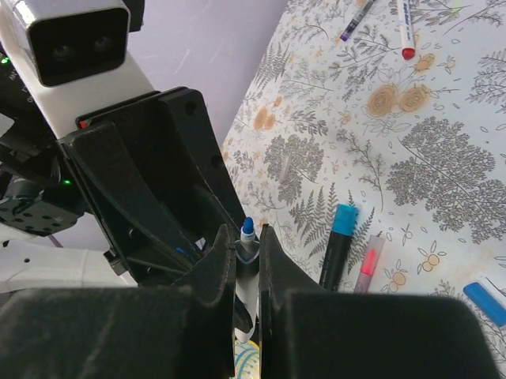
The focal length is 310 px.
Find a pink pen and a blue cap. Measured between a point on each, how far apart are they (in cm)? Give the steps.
Pink pen: at (375, 245), depth ≈ 30.9 cm
Blue cap: at (343, 225), depth ≈ 33.9 cm
Gap in the image plane ≈ 2.8 cm
Depth gap = 33.9 - 30.9 = 3.0 cm
Distance = √(gap in the image plane² + depth gap²) = √(2.8² + 3.0²) = 4.1 cm
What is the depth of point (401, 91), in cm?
33.5
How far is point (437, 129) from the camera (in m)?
0.290
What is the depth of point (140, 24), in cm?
15.8
